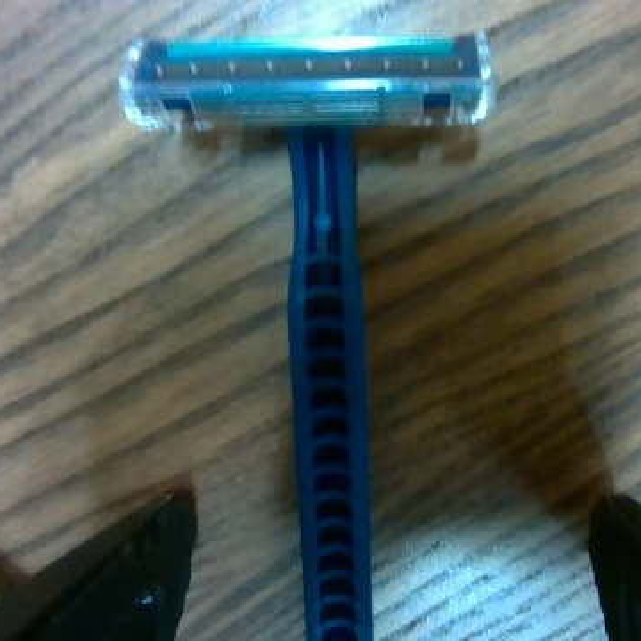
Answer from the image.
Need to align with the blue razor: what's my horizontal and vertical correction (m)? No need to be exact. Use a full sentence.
The in-plane displacement between the gripper axis and the blue razor amounts to 0.01 meters to the left and 0.07 meters up.
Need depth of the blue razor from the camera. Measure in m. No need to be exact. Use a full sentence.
The depth of the blue razor is 0.07 meters.
